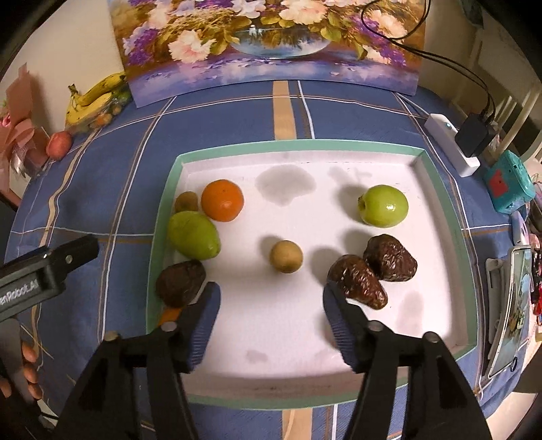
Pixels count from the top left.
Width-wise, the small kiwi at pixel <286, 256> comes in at 27 mm.
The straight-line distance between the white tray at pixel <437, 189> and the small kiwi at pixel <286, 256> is 190 mm.
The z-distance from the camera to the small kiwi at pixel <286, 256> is 158 mm.
